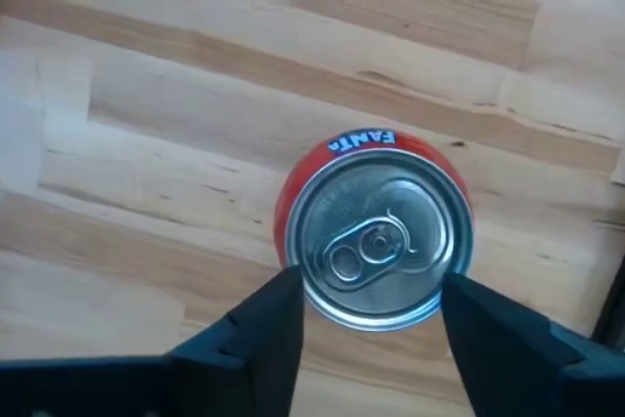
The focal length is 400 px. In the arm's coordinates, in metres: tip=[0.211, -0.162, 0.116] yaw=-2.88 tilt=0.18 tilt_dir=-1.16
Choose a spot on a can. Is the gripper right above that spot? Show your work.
Can: pixel (376, 220)
Spot straight below the gripper: (383, 281)
Gap right in the image ≈ -0.003 m
Gap up in the image ≈ 0.017 m
Image right, in the arm's axes = (cos(yaw), sin(yaw)) = (cos(-2.88), sin(-2.88)) = (-0.966, -0.259)
Image up, in the arm's axes = (-sin(yaw), cos(yaw)) = (0.259, -0.966)
Move = gap right · image right + gap up · image up = -0.003 · (-0.966, -0.259) + 0.017 · (0.259, -0.966) = (0.007, -0.016) m
Target = tip + move = (0.211, -0.162) + (0.007, -0.016) = (0.218, -0.178) m
Length of the move = √(0.007² + (-0.016)²) = 0.017 m
Lined up (within 0.02 m)? 0.017 < 0.02, so yes
